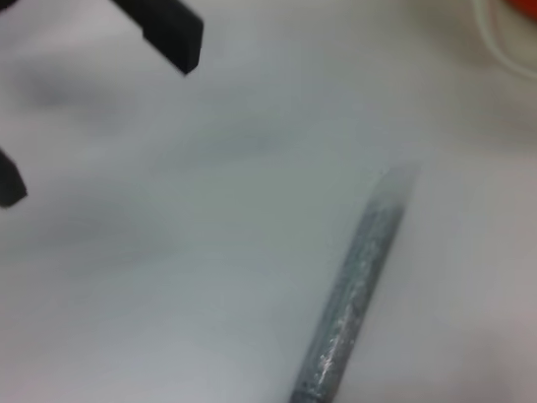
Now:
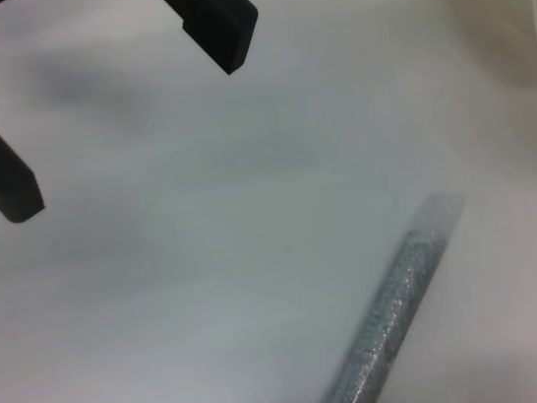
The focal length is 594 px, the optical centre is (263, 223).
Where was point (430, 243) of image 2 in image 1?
[388, 210]
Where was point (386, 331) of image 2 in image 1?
[353, 290]
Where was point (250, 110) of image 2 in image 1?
[220, 104]
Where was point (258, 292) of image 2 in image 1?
[237, 267]
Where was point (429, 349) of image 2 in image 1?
[394, 305]
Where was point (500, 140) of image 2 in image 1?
[449, 113]
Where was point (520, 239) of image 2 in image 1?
[471, 201]
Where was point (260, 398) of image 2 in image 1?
[245, 360]
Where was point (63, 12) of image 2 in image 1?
[41, 27]
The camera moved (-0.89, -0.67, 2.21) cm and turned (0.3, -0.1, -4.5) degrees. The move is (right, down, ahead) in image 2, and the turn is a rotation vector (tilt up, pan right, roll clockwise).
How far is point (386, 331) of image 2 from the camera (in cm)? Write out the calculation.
Match in image 1: (353, 290)
Lens distortion: small
With the camera's turn undone = (353, 290) rotated by (-0.3, 0.1, 4.5) degrees = (348, 300)
Parallax in x = 348 - 386 = -38 px
Pixels from centre = 348 - 263 = 85 px
Depth = (focal length * move right - pixels from centre * move ahead) / parallax = (594 * (-0.89) - 85 * 2.21) / (-38) = (-528.66 - 187.85) / (-38) = -716.51 / (-38) = 18.9 cm
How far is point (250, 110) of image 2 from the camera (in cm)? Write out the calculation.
Match in image 1: (220, 104)
Lens distortion: small
With the camera's turn undone = (220, 104) rotated by (-0.3, 0.1, 4.5) degrees = (230, 104)
Parallax in x = 230 - 250 = -20 px
Pixels from centre = 230 - 263 = -33 px
Depth = (focal length * move right - pixels from centre * move ahead) / parallax = (594 * (-0.89) - (-33) * 2.21) / (-20) = (-528.66 - (-72.93)) / (-20) = -455.73 / (-20) = 22.8 cm
